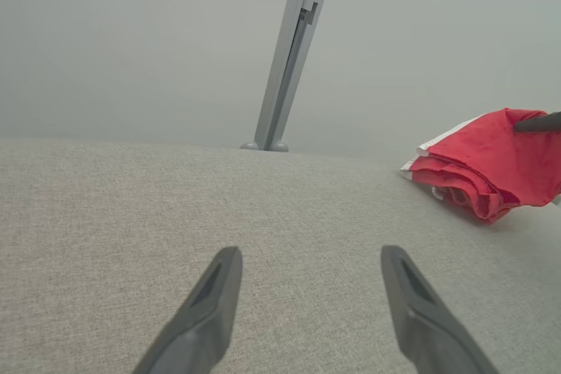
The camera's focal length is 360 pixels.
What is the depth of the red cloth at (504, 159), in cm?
42.0
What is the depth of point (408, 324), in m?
0.079
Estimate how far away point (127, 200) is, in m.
0.245
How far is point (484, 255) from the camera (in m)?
0.335
